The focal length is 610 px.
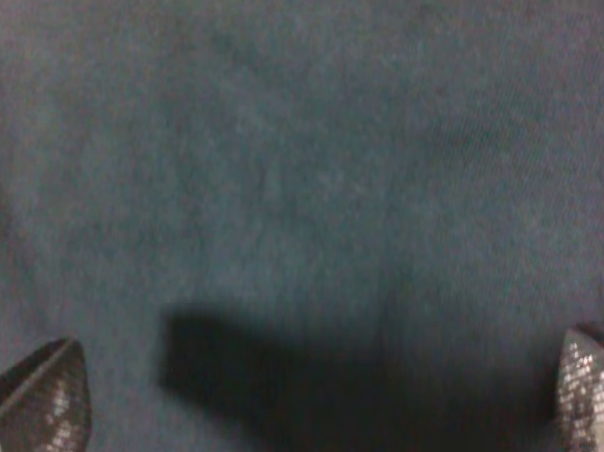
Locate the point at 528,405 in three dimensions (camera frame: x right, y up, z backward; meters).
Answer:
(0.044, -0.035, -0.121)

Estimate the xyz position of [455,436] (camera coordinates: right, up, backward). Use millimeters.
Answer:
(31, -42, -125)

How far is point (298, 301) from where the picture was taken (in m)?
0.122

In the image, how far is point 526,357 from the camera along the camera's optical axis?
11.8 centimetres

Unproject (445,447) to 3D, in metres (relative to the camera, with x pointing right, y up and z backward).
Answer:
(0.029, -0.045, -0.126)

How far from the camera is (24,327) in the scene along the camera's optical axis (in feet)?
0.442

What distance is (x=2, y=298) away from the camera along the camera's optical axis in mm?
134

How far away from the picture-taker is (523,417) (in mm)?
122

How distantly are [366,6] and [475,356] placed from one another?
2.68 inches

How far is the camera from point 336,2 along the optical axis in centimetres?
10.7

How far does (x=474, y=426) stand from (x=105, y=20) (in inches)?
4.17

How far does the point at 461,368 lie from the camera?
0.121 m

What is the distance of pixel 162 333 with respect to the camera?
5.09 inches

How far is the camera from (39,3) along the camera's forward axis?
0.117m
